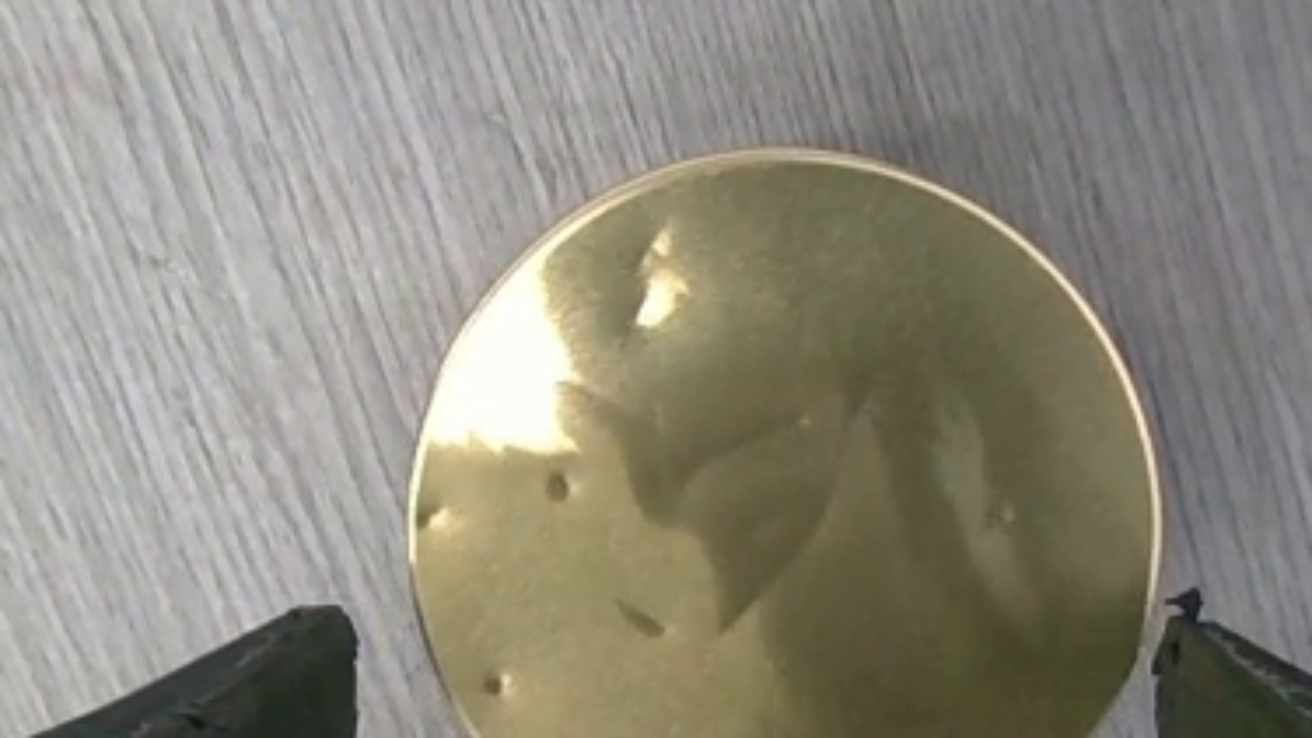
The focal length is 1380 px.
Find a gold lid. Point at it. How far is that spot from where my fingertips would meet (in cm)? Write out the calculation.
Where the fingertips would meet: pixel (752, 657), depth ~ 14.9 cm
Gold lid: pixel (785, 508), depth ~ 14.9 cm
Ahead = object depth - fingertip depth = 14.9 - 14.9 = 0.0 cm
Right of the fingertips ~ 0.4 cm
Down from the fingertips ~ -1.6 cm
Straight-line distance = sqrt(ahead**2 + right**2 + down**2) = sqrt(0.0**2 + 0.4**2 + (-1.6)**2) = 1.6 cm
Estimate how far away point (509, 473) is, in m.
0.147
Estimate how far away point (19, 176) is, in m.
0.205
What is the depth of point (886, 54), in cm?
20.7
